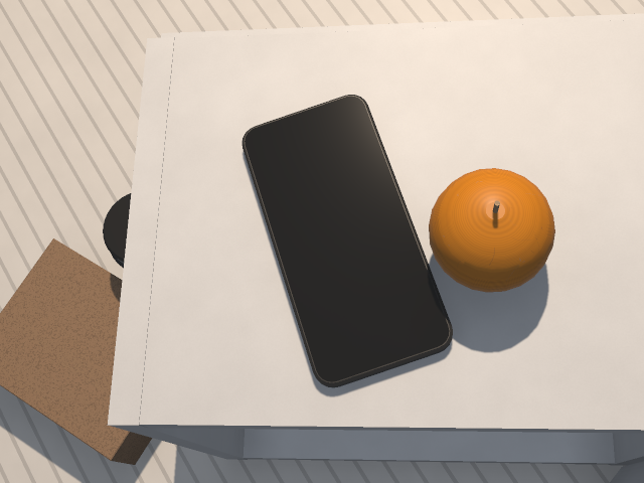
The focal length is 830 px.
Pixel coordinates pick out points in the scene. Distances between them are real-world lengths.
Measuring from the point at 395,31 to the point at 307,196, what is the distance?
117mm

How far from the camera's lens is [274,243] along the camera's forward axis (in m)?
0.449

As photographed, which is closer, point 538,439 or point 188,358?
point 188,358

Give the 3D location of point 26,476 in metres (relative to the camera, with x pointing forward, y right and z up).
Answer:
(0.714, -0.252, -0.200)

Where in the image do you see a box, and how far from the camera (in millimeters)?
(62, 349), 684 millimeters

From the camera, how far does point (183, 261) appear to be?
46.0cm

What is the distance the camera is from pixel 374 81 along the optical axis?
48.1cm

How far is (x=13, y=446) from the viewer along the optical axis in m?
0.724

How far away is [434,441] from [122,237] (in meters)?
0.295

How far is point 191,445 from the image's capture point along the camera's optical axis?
55.7 cm

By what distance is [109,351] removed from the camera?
26.71 inches

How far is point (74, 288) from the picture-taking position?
0.699 metres

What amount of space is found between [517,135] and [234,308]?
0.597ft

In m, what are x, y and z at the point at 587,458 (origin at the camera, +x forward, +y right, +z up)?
(0.649, 0.207, -0.170)

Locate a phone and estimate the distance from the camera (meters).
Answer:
(345, 243), 0.443 meters

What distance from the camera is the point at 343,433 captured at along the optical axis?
677 mm

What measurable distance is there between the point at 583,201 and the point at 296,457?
344 millimetres

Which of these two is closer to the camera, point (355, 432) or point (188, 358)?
point (188, 358)

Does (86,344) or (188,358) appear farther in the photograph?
(86,344)
